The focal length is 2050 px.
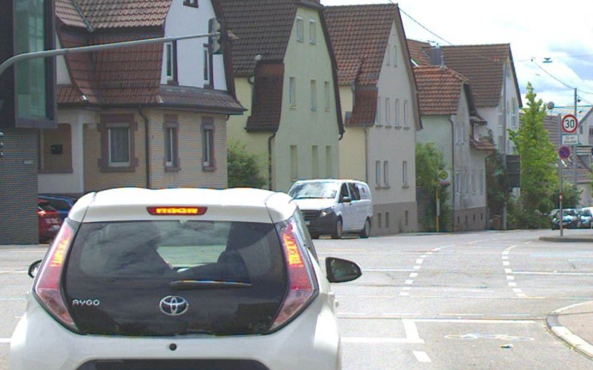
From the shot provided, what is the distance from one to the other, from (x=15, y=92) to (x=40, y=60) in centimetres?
458

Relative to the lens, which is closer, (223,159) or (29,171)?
(29,171)

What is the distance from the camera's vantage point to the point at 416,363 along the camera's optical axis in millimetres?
17570

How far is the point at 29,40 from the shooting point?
6172 cm

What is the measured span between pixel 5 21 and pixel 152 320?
52693 mm

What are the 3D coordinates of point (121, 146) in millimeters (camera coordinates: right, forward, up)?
(-6159, 72475, 1359)

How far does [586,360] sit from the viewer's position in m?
18.3

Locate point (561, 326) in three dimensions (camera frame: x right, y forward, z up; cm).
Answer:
(290, 2234, -154)

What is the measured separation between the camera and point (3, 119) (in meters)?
60.8

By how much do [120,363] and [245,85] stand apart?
6972 centimetres

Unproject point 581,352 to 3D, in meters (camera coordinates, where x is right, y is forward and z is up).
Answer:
(2.66, 19.01, -1.56)

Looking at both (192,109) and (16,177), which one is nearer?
(16,177)

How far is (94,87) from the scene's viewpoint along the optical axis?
7098 cm

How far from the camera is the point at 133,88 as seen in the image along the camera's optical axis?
7212 cm

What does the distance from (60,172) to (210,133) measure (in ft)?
22.0

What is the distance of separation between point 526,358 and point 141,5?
183ft

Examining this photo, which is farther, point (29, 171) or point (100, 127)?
point (100, 127)

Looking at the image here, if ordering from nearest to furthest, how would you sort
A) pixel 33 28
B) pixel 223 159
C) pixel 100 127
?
pixel 33 28 → pixel 100 127 → pixel 223 159

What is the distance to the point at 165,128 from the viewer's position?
236ft

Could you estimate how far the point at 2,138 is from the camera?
60802 mm

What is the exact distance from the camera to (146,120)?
237 ft

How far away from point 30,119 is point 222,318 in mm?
52713

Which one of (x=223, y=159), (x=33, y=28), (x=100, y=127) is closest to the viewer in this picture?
(x=33, y=28)
